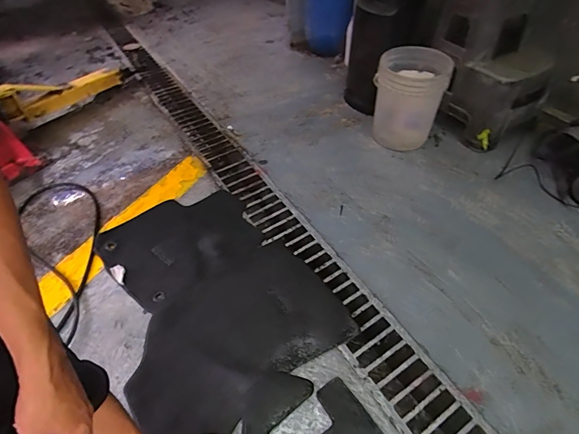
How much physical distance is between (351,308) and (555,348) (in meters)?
0.618

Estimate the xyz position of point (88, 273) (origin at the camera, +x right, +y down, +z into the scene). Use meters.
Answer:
(-0.718, 0.202, 1.261)

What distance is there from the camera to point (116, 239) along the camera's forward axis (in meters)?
1.359

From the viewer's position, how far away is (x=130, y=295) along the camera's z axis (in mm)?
1204

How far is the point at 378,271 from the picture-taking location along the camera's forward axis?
1.270m

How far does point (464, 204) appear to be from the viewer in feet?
4.842

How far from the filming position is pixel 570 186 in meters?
1.474

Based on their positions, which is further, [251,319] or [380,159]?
[380,159]

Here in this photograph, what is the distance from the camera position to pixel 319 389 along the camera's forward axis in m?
1.008

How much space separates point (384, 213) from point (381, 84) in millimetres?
619

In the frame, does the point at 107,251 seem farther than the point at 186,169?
No

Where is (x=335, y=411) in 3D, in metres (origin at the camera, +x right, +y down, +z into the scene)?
(0.127, 0.536, 0.973)

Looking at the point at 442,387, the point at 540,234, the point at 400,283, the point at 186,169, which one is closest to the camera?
the point at 442,387

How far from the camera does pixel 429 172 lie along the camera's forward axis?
64.51 inches

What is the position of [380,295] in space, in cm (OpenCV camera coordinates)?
(31.5, 27.0, 121.8)

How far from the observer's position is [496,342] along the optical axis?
109.9cm

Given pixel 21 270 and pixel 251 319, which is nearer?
pixel 21 270

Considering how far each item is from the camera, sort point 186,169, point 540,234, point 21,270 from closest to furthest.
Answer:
1. point 21,270
2. point 540,234
3. point 186,169

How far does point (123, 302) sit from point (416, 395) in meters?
1.010

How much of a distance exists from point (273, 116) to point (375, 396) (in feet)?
4.971

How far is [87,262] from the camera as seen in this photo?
130.9cm

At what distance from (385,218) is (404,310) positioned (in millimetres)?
405

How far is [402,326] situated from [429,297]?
15.2 centimetres
